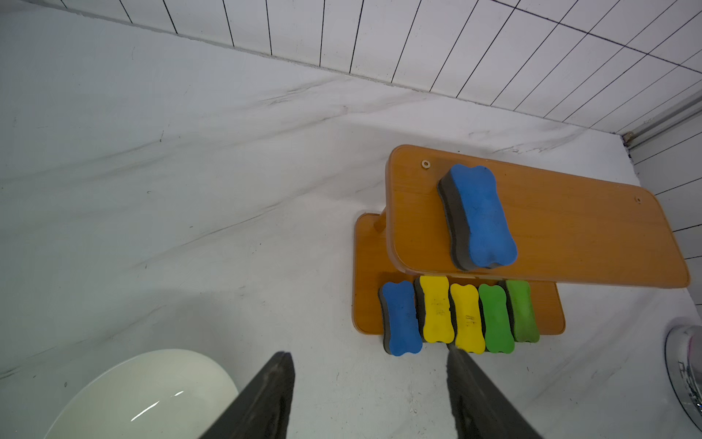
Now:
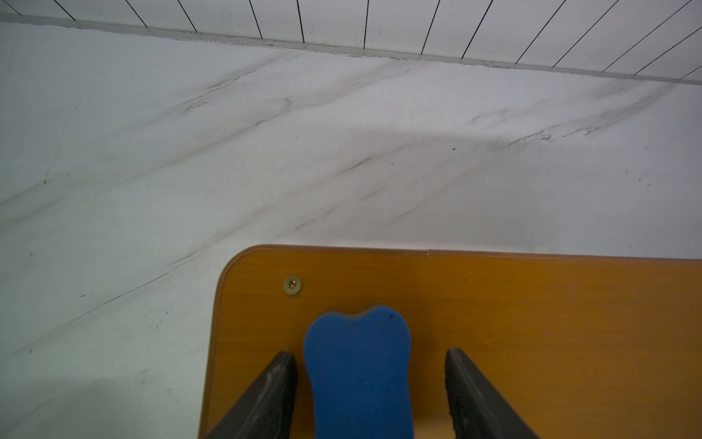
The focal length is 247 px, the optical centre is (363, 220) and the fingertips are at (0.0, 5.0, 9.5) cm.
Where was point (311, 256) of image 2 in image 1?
[433, 152]
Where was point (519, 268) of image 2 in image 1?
[530, 171]
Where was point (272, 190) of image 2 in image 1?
[337, 164]
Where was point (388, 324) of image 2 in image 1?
[484, 171]
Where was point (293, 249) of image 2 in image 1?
[423, 148]
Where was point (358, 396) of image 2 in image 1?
[478, 195]
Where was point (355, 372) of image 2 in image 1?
[475, 186]
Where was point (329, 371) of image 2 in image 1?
[464, 184]
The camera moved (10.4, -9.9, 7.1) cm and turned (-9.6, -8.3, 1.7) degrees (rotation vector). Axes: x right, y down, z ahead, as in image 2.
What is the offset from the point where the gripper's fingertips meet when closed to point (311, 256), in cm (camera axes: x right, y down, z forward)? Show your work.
Same point in image 1: (433, 152)
Lens distortion: small
Without the rotation = (433, 152) rotated by (9.6, 8.3, -1.7) degrees = (477, 96)
Shift in x = 477 − 311 = 166 px
Pixels from centre = 477 − 363 = 114 px
Depth = (focal length × move right − pixels from centre × move ahead) ÷ shift = (247 × 10.4 − 114 × 7.1) ÷ 166 = (2568.8 − 809.4) ÷ 166 = 1759.4 ÷ 166 = 10.6 cm
Right of the camera = (x − centre x) × depth ÷ focal length = (311 − 363) × 10.6 ÷ 247 = -2.2 cm
Down from the camera = (y − centre y) × depth ÷ focal length = (256 − 220) × 10.6 ÷ 247 = 1.5 cm
Offset = (right, down, depth) − fingertips = (-2.2, 1.5, 10.6) − (0.0, 5.0, 9.5) = (-2.2, -3.5, 1.1) cm
Between the fingers? no
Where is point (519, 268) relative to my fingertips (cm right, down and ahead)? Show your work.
Same point in image 1: (530, 171)
Lens distortion: small
Without the rotation = (530, 171) rotated by (9.6, 8.3, -1.7) degrees = (598, 110)
Shift in y = 110 − 268 = -158 px
Pixels from centre = 110 − 220 = -110 px
Depth = (focal length × move down − pixels from centre × move ahead) ÷ shift = (247 × (-9.9) − (-110) × 7.1) ÷ (-158) = (-2445.3 − (-781)) ÷ (-158) = -1664.3 ÷ (-158) = 10.5 cm
Right of the camera ≈ 6.6 cm
Down from the camera ≈ 1.9 cm
Offset = (right, down, depth) − fingertips = (6.6, 1.9, 10.5) − (0.0, 5.0, 9.5) = (6.6, -3.1, 1.0) cm
Between the fingers? no
